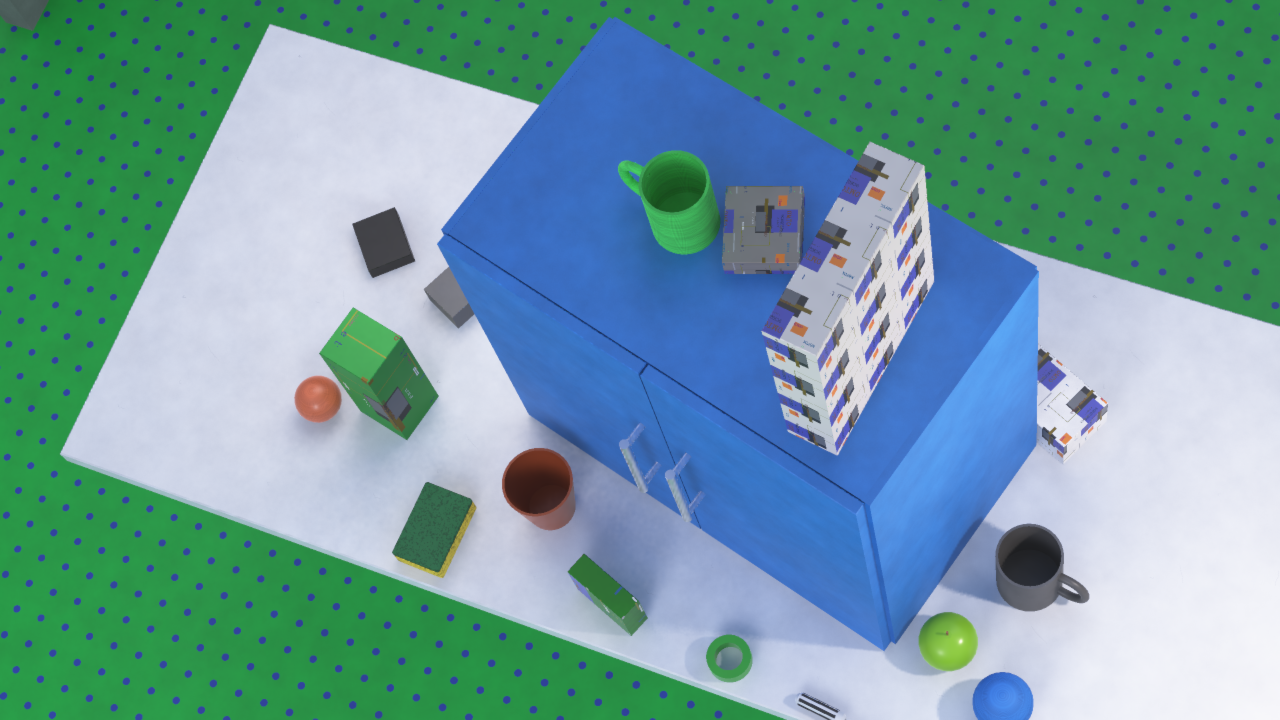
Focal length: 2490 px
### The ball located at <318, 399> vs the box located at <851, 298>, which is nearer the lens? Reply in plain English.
The closer one is the box.

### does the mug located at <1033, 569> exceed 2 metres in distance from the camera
Yes

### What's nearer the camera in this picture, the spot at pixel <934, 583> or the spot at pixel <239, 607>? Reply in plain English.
The spot at pixel <934, 583>, it seems.

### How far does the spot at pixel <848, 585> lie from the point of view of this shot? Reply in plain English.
Around 2.62 metres.

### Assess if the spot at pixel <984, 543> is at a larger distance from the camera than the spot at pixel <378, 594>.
No

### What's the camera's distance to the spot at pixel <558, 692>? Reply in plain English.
Close to 3.49 metres.

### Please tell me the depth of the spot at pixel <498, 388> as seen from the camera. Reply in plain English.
About 2.99 metres from the camera.

